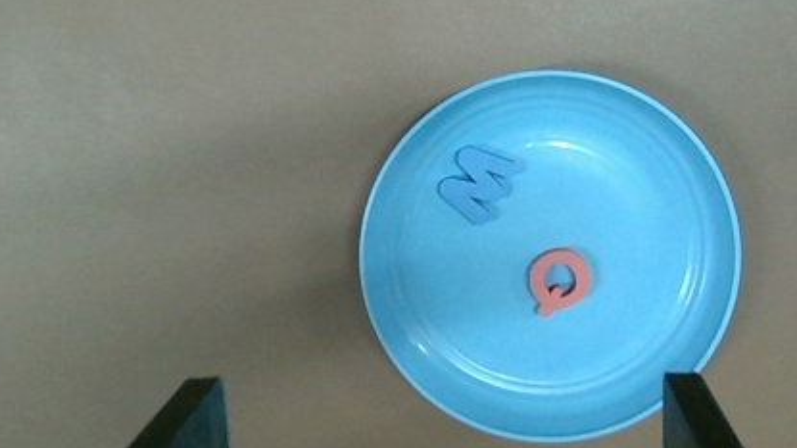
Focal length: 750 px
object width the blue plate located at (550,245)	0.197 metres
